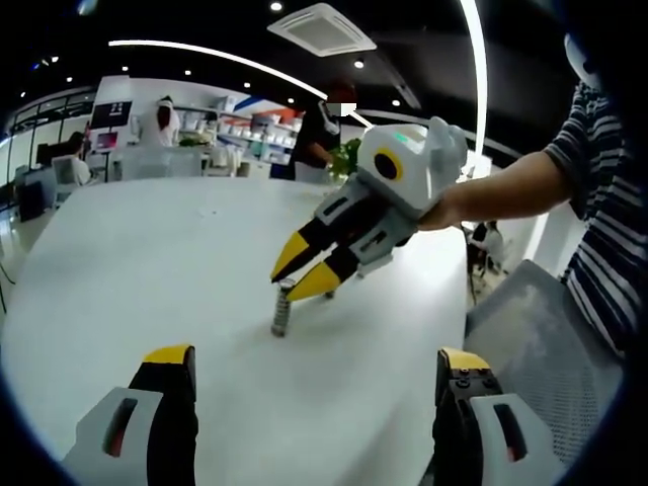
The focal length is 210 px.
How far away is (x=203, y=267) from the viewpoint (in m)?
0.281

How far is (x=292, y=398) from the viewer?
5.81 inches

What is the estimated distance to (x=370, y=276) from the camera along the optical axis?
390mm

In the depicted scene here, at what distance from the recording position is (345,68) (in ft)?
9.691

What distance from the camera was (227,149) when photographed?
2374 mm

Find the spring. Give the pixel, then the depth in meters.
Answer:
(281, 311), 0.201 meters

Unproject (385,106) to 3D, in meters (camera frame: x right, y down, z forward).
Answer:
(1.540, -3.439, 4.097)

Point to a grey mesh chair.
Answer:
(537, 335)

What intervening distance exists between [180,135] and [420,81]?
480.6 cm

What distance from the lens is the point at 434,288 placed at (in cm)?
41.4

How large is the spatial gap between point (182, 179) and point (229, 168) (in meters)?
1.900

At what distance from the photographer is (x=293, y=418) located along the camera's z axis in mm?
129

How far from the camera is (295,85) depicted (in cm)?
399.9

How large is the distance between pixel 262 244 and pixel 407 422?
1.218 ft

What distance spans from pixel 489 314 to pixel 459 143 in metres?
0.339

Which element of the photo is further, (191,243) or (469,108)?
(469,108)

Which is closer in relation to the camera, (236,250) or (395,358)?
(395,358)

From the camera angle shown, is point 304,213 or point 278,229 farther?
point 304,213

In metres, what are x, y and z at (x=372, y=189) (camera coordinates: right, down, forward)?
(0.049, -0.058, 0.193)
